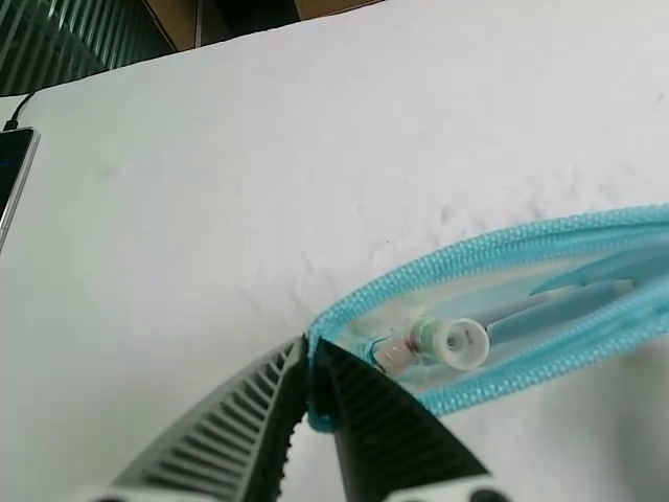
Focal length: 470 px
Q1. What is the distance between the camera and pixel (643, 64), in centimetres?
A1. 30.7cm.

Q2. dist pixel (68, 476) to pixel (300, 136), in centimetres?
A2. 26.9cm.

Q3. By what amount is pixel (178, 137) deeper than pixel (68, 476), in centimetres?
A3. 4.7cm.

